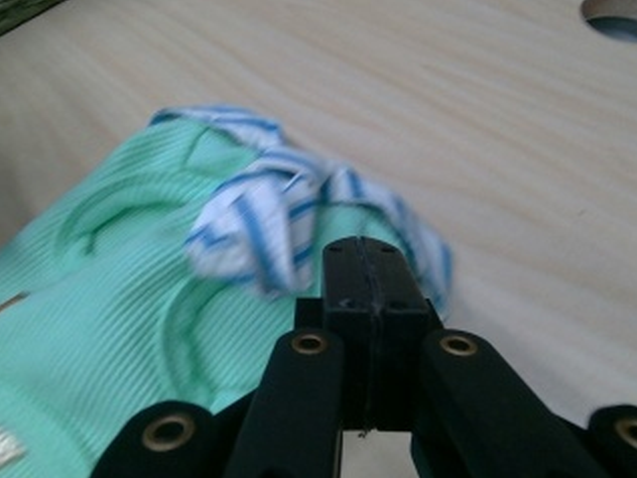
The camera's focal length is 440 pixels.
est. distance the spot at pixel (41, 241) to the spot at pixel (464, 200) (centimeters): 17.5
less depth (the spot at pixel (613, 293) vs the spot at pixel (545, 79)): spot at pixel (613, 293)
sensor-to-spot at pixel (464, 200) distance (centimeters): 18.0
the spot at pixel (388, 124) z distance from camera (centimeters): 20.5
the spot at pixel (577, 360) camera depth (centimeters): 14.4
